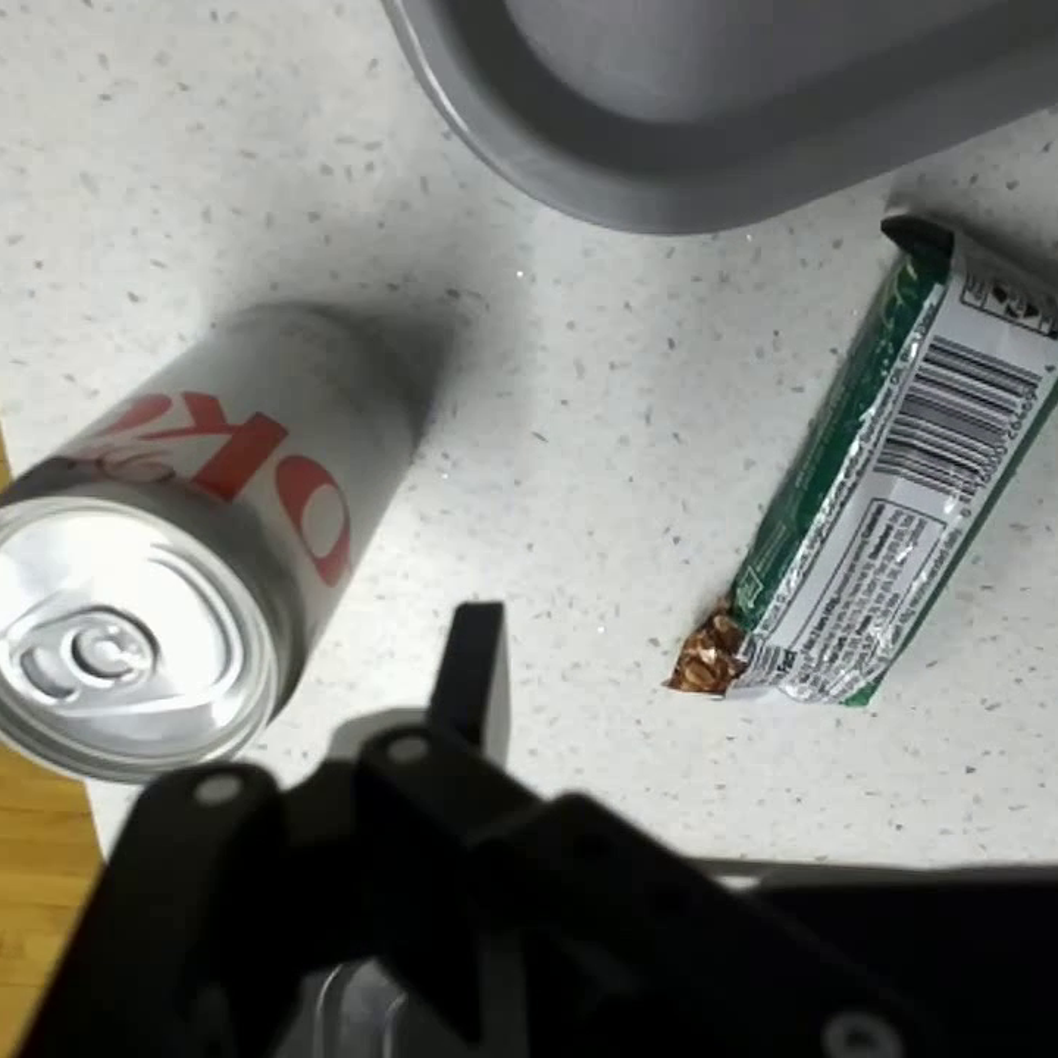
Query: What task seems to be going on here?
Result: Possibly picking up items from a counter
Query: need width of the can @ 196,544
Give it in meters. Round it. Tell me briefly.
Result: Looks like 0.05 metres.
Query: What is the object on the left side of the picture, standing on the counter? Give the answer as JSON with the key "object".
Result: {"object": "soda can"}
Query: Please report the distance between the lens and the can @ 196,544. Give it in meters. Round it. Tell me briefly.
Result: 0.16 metres or so.
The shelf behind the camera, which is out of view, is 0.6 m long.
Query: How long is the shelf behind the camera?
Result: 0.6 m
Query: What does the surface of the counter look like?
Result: It is pale with small dark specks scattered across it.
